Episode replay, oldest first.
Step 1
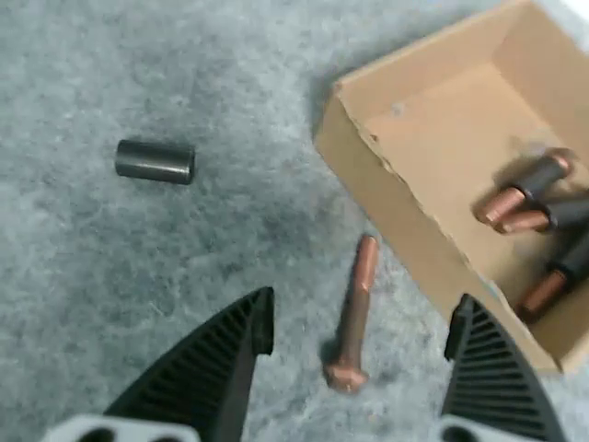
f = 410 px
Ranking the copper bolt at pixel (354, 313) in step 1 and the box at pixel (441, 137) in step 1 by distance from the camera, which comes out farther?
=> The box
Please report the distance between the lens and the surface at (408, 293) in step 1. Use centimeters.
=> 22.2 centimeters
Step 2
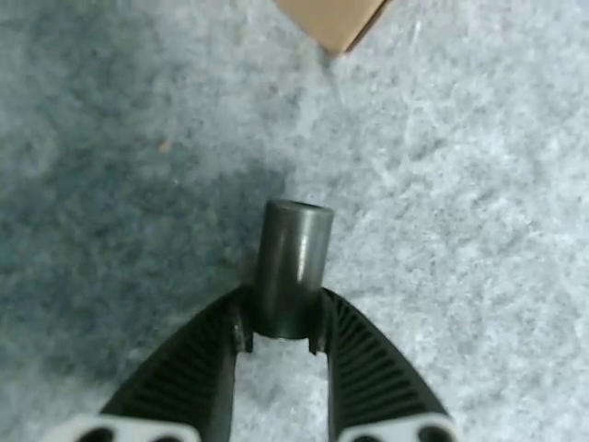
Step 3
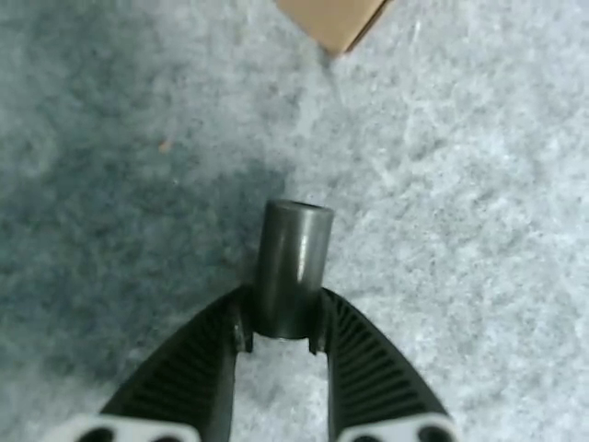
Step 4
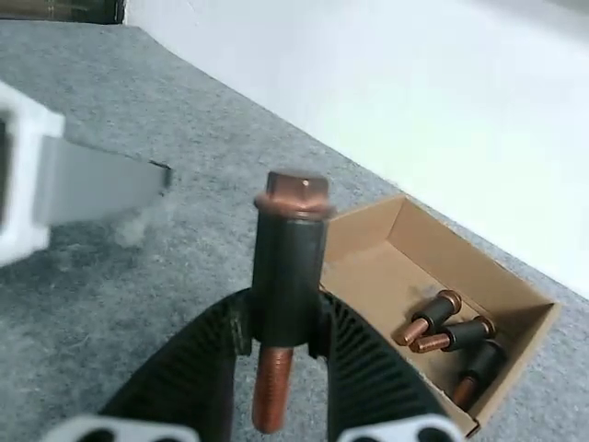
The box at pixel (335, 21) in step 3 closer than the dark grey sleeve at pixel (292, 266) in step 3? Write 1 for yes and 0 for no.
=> 0
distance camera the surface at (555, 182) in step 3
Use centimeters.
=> 17.4 centimeters
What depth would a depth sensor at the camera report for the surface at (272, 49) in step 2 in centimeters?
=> 14.3 centimeters
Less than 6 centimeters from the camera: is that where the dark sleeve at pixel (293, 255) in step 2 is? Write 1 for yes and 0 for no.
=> 0
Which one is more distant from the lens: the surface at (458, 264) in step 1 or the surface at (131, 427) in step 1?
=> The surface at (458, 264) in step 1
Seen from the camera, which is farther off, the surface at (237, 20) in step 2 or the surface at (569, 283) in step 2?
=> The surface at (569, 283) in step 2
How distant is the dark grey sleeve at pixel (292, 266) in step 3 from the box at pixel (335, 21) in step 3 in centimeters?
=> 7.9 centimeters
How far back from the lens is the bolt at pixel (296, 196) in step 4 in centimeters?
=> 10.7 centimeters
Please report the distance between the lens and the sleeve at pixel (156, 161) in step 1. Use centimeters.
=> 20.1 centimeters
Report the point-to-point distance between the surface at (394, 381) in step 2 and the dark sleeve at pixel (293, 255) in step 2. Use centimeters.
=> 4.0 centimeters
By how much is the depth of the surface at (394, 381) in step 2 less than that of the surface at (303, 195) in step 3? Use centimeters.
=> 5.3 centimeters
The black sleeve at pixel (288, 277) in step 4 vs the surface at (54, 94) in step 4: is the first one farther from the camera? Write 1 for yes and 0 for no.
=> 0
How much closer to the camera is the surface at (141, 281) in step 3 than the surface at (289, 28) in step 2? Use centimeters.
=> 2.5 centimeters
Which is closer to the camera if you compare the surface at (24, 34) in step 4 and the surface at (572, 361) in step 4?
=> The surface at (572, 361) in step 4
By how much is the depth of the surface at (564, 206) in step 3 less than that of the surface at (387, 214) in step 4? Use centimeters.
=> 19.7 centimeters
